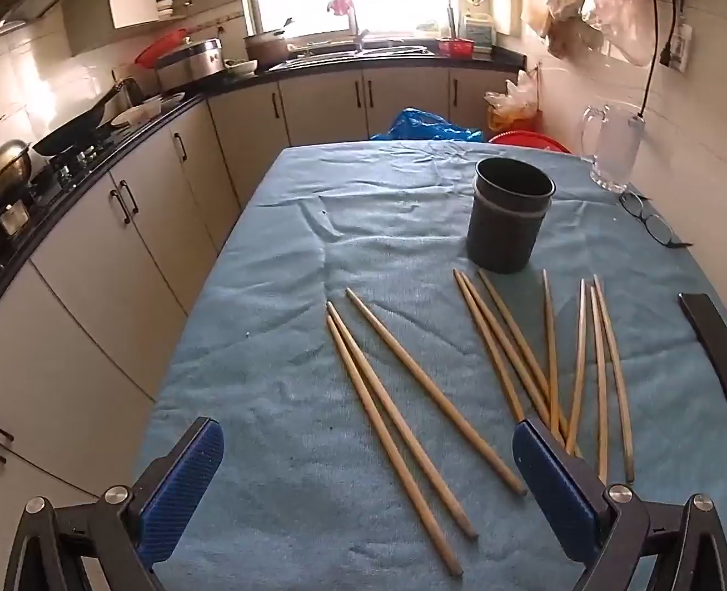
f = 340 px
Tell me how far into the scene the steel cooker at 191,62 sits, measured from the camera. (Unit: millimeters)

about 1115 millimetres

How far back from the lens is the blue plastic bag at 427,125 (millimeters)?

about 871 millimetres

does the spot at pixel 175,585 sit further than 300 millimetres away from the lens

no

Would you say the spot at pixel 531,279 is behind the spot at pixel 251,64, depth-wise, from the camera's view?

no

